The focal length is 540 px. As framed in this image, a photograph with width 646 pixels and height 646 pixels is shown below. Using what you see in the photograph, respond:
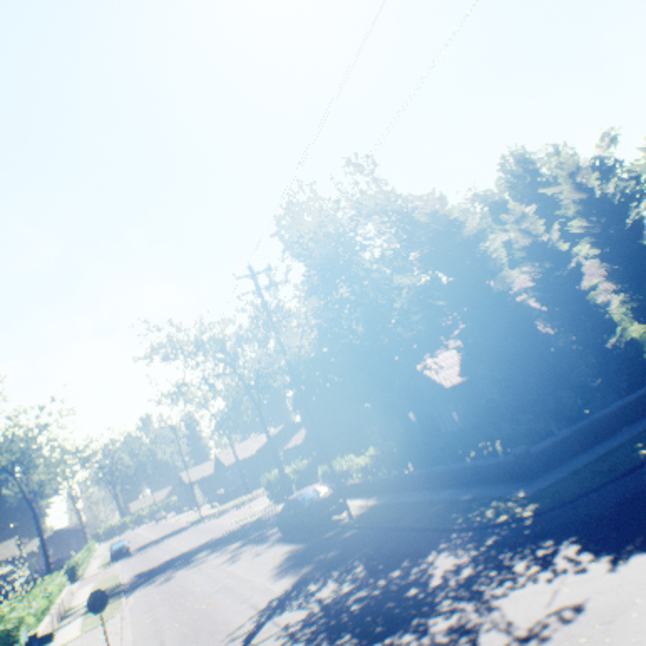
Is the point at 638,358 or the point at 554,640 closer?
the point at 554,640

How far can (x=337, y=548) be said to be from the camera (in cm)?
2047

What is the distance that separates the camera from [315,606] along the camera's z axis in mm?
14807

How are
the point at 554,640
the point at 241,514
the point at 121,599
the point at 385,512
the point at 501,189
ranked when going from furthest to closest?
1. the point at 501,189
2. the point at 241,514
3. the point at 121,599
4. the point at 385,512
5. the point at 554,640

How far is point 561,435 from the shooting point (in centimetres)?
1904

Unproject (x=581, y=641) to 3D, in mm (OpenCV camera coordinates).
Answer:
(3421, 4188, 8444)

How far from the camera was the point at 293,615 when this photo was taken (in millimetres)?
14879

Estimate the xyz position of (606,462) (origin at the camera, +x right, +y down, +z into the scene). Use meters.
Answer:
(7.71, 3.64, 16.49)

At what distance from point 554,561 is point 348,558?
827 centimetres

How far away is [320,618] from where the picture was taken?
13.8m

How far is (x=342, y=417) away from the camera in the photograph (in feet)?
178

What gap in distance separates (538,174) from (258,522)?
203ft

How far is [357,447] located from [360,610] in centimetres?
3749

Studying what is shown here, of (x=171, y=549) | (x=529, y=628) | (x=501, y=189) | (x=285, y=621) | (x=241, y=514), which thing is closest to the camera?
(x=529, y=628)

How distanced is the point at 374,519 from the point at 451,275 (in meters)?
9.78

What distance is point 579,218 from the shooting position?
84.9ft

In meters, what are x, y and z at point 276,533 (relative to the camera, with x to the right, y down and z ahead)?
(-2.61, 10.65, 29.98)

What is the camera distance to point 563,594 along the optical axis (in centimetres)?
999

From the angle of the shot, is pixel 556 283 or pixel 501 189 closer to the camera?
pixel 556 283

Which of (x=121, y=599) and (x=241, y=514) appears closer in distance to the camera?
(x=121, y=599)

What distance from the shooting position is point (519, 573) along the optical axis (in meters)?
11.6

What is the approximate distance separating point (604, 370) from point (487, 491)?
713cm

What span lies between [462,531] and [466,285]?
28.4 feet
